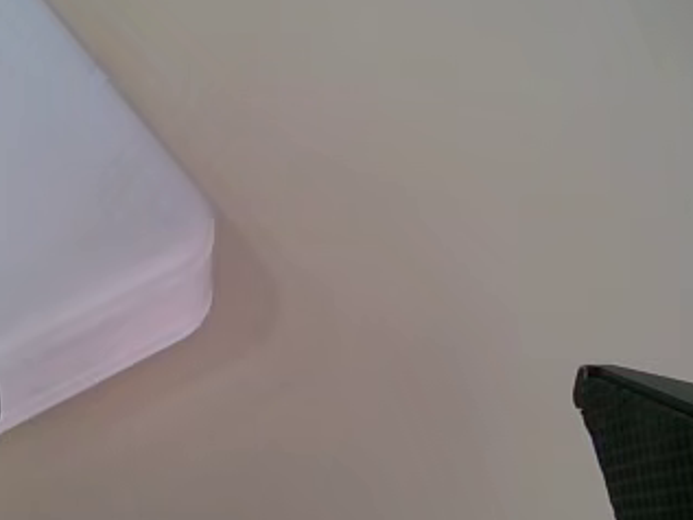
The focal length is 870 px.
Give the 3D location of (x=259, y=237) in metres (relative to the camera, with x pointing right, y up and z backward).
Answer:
(-0.019, 0.005, -0.183)

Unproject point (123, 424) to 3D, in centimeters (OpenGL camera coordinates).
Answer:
(-4.1, -3.1, -15.4)

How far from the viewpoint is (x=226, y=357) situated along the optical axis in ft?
0.544

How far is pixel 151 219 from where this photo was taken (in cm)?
14.4

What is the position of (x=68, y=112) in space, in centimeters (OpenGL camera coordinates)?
(-5.1, 2.7, -15.6)

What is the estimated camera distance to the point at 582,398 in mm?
106

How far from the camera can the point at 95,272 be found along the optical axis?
0.136 metres

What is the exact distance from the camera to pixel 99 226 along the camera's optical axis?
0.465 feet

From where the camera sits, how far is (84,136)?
15.3 centimetres

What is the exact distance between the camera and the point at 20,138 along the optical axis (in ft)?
0.495

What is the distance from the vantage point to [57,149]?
0.151 m

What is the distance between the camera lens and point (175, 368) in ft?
0.535
